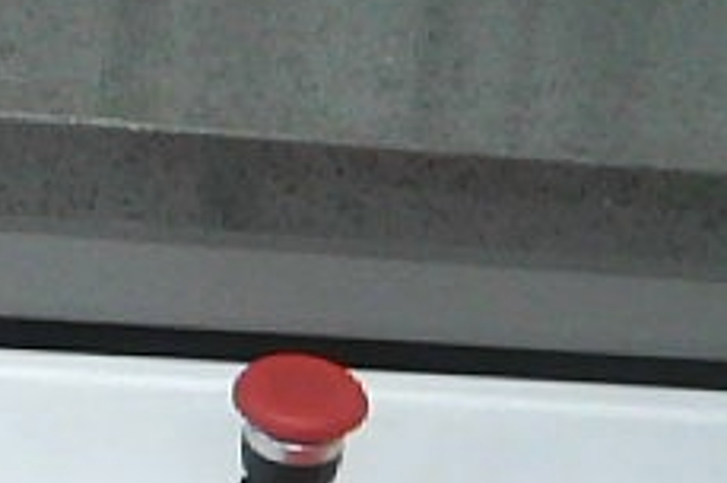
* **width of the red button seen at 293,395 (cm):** 3.8
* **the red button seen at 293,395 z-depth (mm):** 439
